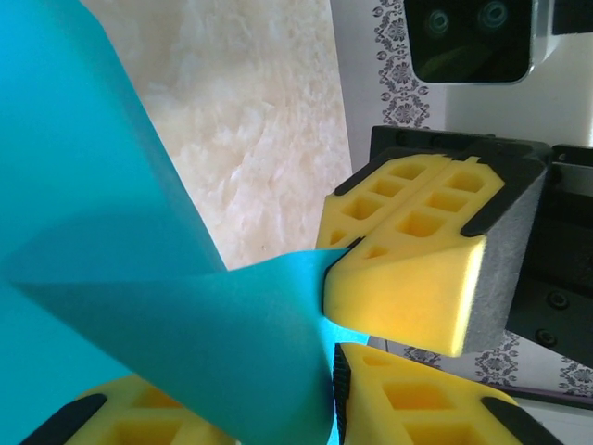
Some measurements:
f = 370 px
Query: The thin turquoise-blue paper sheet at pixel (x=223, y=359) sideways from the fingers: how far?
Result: Left: 11 millimeters.
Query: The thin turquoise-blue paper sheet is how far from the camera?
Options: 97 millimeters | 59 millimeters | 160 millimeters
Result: 59 millimeters
